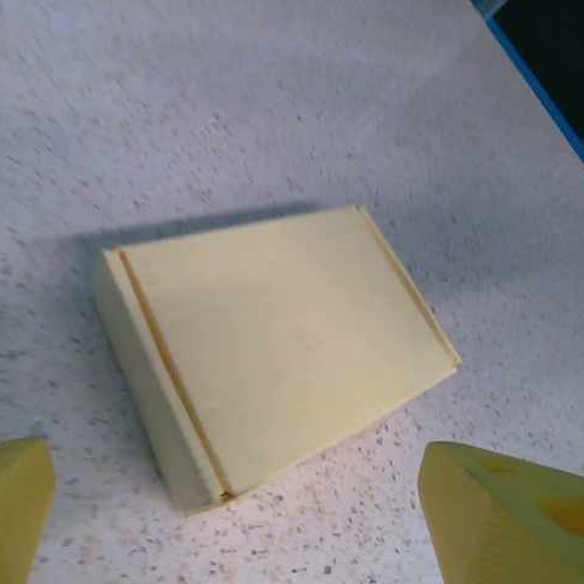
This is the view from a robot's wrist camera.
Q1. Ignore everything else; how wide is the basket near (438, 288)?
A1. Not in this picture

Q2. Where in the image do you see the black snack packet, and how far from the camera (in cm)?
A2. No black snack packet in this image

